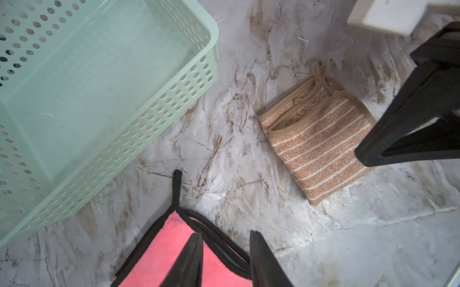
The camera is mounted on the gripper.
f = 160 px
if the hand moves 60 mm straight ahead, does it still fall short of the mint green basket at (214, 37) Yes
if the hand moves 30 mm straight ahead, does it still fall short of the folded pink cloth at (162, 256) Yes
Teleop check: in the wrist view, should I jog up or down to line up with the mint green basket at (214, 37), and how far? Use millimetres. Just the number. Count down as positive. -107
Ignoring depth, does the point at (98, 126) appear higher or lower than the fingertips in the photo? Higher
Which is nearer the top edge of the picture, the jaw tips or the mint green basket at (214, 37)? The mint green basket at (214, 37)
